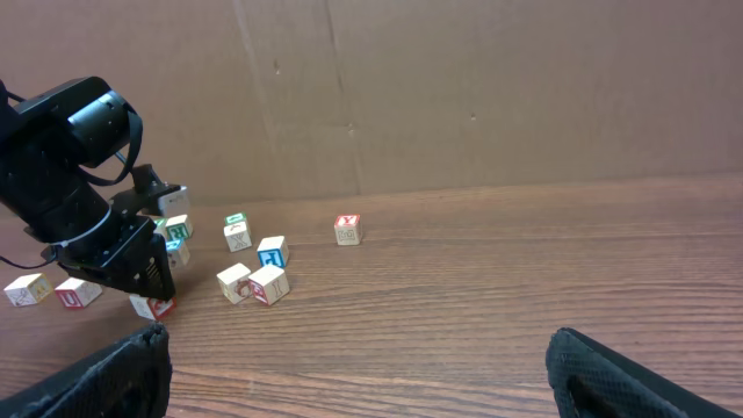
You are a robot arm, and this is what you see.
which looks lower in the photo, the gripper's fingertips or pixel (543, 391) pixel (543, 391)
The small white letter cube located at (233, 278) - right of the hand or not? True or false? false
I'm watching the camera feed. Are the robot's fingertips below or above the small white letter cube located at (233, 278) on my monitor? below
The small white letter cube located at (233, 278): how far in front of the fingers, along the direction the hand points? about 11.0in
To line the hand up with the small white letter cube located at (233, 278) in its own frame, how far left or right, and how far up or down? 6.1in left / 7.0in down
